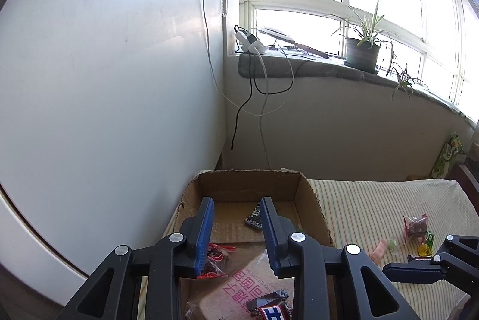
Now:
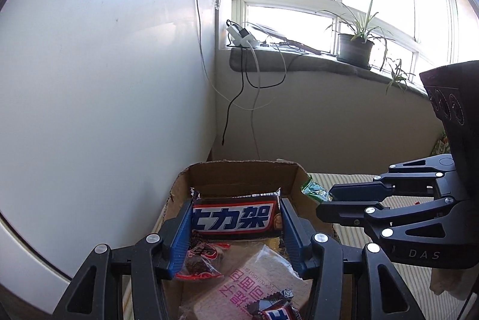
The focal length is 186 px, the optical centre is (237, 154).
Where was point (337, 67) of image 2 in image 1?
[344, 72]
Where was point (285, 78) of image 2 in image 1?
[293, 84]
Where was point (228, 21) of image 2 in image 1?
[236, 27]
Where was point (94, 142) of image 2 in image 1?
[112, 157]
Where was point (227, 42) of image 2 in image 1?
[235, 48]
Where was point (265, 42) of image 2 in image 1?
[273, 45]
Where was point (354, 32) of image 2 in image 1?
[361, 36]
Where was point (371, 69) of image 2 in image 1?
[379, 73]
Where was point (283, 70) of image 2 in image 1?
[290, 76]
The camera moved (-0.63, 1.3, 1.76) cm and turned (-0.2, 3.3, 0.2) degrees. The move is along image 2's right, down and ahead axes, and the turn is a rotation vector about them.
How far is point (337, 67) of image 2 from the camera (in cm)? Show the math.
In image 1: (344, 72)
Lens distortion: too large to triangulate
Estimated depth ≈ 50.0 cm
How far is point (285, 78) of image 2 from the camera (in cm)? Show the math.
In image 1: (293, 84)
Lens distortion: too large to triangulate
Estimated depth ≈ 53.9 cm
